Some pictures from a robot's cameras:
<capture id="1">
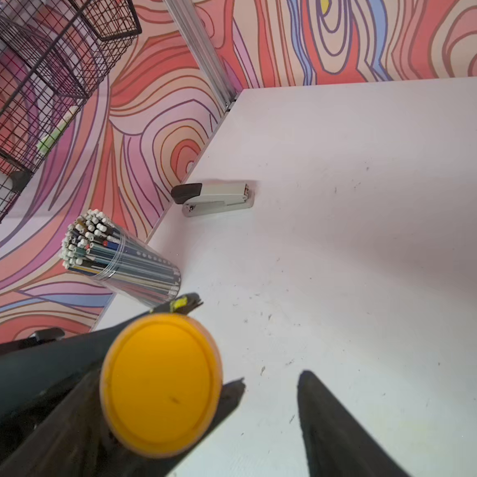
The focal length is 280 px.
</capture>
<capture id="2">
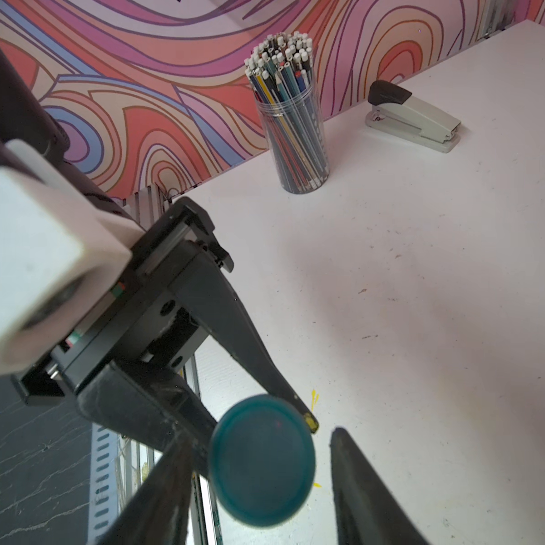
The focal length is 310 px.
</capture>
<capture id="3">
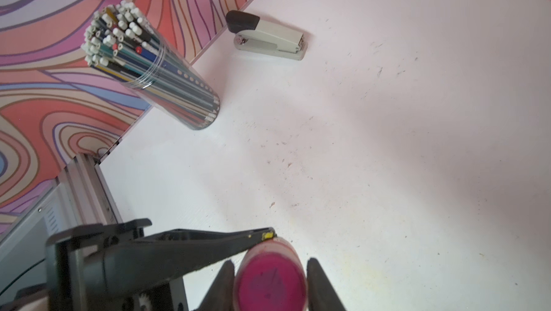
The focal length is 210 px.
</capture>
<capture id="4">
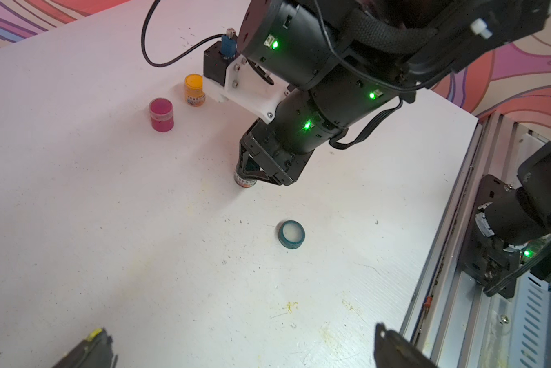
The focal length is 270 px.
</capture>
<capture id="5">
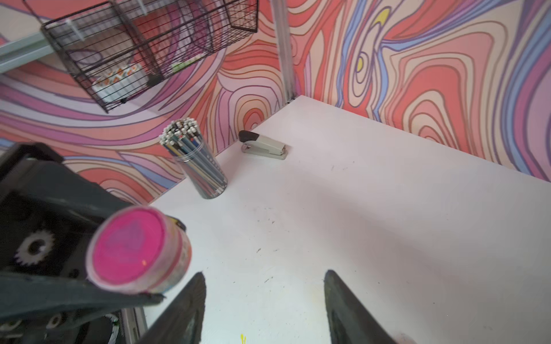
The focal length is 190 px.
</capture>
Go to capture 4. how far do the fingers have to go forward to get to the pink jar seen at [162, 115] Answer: Approx. 32.7 cm
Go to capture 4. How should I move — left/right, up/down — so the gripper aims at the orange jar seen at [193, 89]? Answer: 7.3 cm left, 2.4 cm up
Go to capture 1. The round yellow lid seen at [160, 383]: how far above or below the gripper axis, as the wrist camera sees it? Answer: 2.1 cm up
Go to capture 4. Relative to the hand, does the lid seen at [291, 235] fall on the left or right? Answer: Right
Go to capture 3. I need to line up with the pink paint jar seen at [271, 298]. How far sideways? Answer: 0.1 cm left
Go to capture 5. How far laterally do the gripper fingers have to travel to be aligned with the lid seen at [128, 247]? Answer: 5.7 cm left
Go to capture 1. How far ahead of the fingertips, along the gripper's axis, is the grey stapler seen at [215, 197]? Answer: Approx. 39.7 cm
